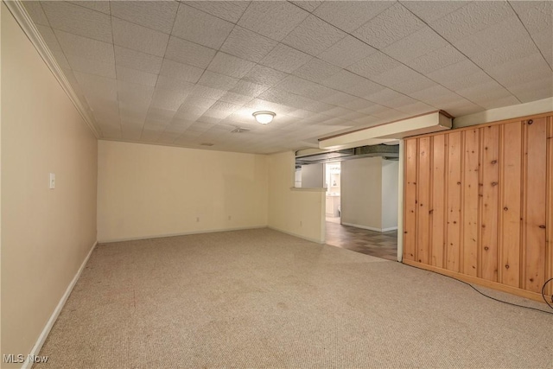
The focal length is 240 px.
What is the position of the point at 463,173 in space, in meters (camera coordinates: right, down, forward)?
(2.54, -0.15, 3.30)

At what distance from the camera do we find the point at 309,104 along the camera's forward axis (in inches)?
114

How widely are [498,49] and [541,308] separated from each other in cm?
262

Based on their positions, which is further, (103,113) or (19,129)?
(103,113)

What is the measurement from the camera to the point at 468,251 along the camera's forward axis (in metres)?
3.25

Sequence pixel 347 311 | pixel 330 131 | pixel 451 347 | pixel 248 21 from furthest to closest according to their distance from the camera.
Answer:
1. pixel 330 131
2. pixel 347 311
3. pixel 451 347
4. pixel 248 21

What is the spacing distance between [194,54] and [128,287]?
2759mm

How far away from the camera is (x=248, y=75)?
220 centimetres

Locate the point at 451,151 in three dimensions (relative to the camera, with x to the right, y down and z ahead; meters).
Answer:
(2.45, -0.46, 3.41)

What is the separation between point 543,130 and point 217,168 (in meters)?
6.06

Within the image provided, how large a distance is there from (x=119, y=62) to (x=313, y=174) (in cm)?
909

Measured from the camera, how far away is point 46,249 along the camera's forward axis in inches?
78.7

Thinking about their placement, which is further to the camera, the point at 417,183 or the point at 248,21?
the point at 417,183

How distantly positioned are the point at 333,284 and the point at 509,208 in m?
2.30

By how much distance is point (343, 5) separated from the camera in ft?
4.42

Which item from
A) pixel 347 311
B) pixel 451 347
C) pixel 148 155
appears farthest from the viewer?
pixel 148 155

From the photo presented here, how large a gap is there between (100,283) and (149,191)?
3035mm

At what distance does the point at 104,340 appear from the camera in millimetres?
1934

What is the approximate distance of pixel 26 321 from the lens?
1.62 meters

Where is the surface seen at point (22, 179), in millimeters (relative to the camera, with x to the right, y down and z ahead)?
(-1636, -33, 1566)

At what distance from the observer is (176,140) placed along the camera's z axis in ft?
17.3

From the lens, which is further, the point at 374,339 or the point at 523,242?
the point at 523,242

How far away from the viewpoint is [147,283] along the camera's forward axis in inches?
121
